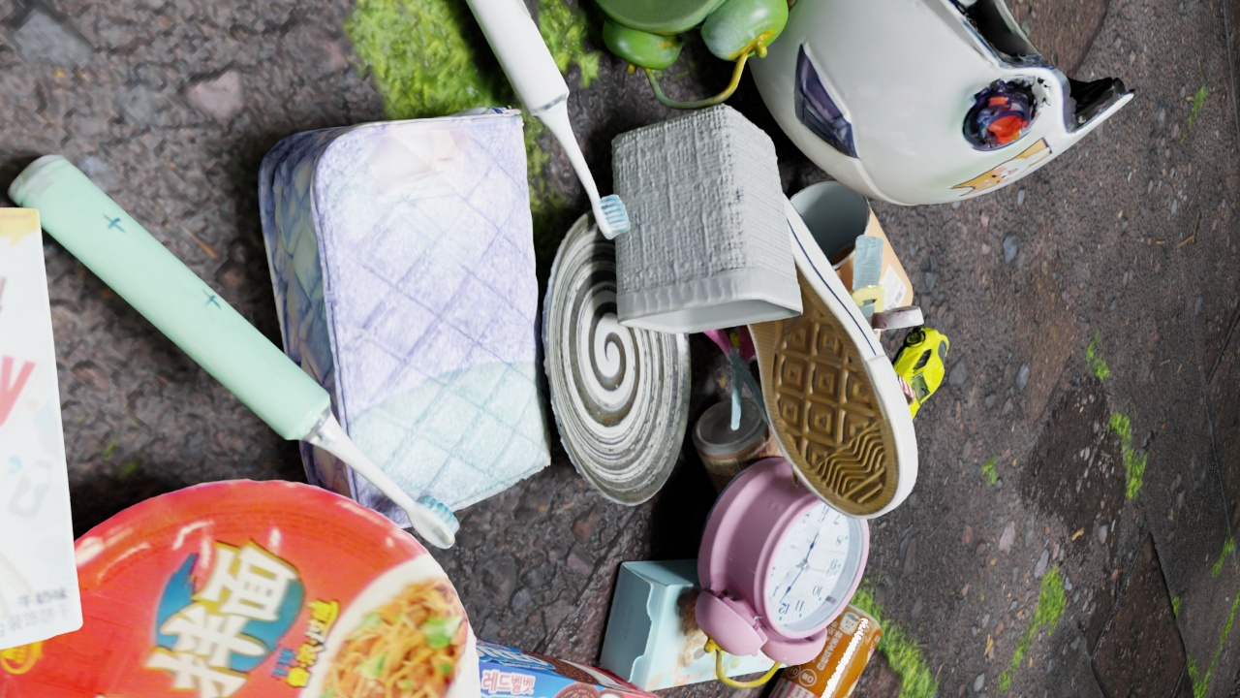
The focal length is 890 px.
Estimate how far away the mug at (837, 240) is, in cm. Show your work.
Edges: (817, 183), (897, 308)
Real span ≈ 11.4 cm
Span in the image = √((897 − 817)² + (308 − 183)²) = 148 px
Depth = focal length × real span / span in the image = 890 × 11.4 / 148 = 68.6 cm
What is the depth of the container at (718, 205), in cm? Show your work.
Edges: (706, 108), (706, 330)
Real span ≈ 13.2 cm
Span in the image = 330 − 108 = 222 px
Depth = focal length × real span / span in the image = 890 × 13.2 / 222 = 52.9 cm
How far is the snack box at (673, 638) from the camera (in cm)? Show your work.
Edges: (599, 662), (773, 662)
Real span ≈ 12.9 cm
Span in the image = 773 − 599 = 174 px
Depth = focal length × real span / span in the image = 890 × 12.9 / 174 = 66.0 cm
